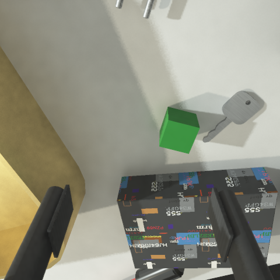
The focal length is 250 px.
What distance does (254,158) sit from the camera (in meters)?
0.230

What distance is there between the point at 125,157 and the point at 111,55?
9.4 cm

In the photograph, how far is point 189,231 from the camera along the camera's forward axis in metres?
0.235

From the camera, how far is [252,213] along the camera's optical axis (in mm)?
218

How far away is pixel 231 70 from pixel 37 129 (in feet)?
0.525

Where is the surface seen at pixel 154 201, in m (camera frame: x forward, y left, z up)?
(0.219, -0.012, -0.053)

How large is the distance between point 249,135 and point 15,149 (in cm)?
18.7

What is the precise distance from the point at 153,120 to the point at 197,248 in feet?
0.441

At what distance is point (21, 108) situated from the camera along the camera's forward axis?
0.196m

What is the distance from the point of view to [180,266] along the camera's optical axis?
26.5cm

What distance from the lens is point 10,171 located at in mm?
171

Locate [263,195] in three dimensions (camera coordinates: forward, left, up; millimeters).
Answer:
(206, -100, -45)

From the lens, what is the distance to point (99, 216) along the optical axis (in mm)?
286

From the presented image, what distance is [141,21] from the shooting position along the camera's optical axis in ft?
0.583

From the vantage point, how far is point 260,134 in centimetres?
21.7

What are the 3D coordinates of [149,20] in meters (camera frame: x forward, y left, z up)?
(0.177, -0.007, 0.084)

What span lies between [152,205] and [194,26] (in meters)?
0.146
